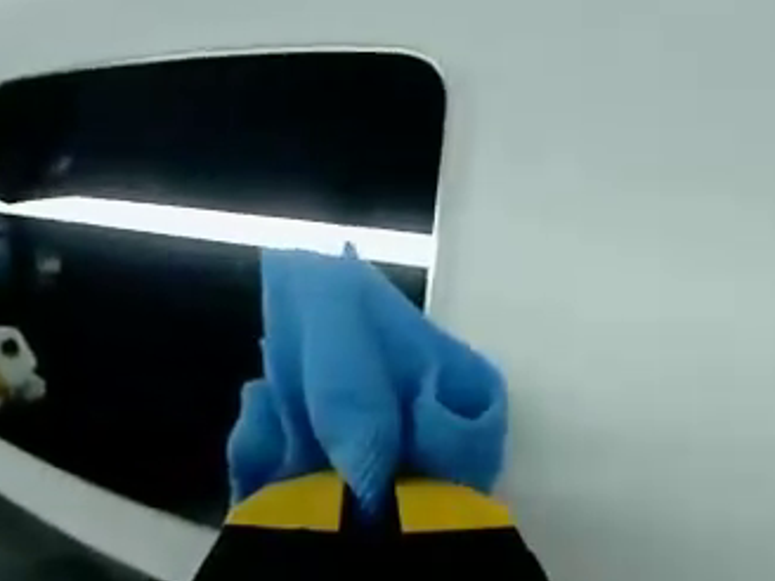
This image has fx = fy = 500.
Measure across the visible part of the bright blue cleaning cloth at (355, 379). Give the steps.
Physical span ≈ 5.9 cm
Edges: (265, 371), (505, 394)
Span in the image = sqrt((505 - 265)^2 + (394 - 371)^2) = 241 px
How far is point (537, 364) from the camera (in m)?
0.131
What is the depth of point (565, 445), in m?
0.125
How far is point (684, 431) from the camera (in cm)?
11.8
